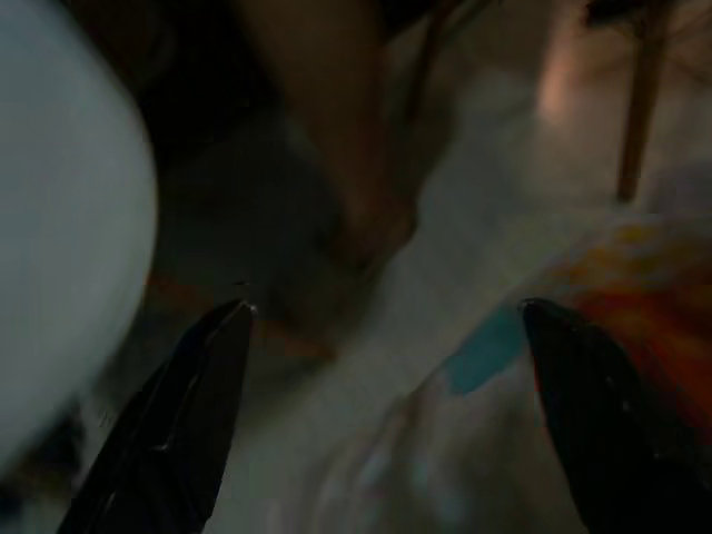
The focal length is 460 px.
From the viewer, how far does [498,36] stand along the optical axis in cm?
84.8

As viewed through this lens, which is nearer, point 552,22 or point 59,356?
point 59,356

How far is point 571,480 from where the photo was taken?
0.082 meters

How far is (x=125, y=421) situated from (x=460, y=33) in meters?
0.967

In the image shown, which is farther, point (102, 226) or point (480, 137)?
point (480, 137)

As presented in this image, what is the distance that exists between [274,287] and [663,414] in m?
0.757

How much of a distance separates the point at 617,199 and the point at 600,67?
286 mm

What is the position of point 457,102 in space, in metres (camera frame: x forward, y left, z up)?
(0.820, -0.182, 0.296)

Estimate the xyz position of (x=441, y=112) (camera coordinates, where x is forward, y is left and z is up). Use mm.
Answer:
(819, -152, 277)

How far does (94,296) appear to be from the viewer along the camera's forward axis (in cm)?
25.9

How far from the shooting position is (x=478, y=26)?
866mm

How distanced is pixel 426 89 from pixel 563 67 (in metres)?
0.242

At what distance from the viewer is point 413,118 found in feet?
2.744

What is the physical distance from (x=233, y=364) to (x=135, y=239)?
21.5 centimetres

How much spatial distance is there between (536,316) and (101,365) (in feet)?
0.815

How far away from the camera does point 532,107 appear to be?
0.780 metres

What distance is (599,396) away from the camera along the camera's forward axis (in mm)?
78

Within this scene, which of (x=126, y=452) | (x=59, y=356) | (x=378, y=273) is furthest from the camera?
(x=378, y=273)

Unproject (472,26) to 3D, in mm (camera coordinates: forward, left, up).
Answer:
(874, -223, 467)

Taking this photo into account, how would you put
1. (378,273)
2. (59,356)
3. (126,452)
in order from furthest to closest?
(378,273), (59,356), (126,452)

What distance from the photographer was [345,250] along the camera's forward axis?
789mm

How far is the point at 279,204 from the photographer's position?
83.9cm

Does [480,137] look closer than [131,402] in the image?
No
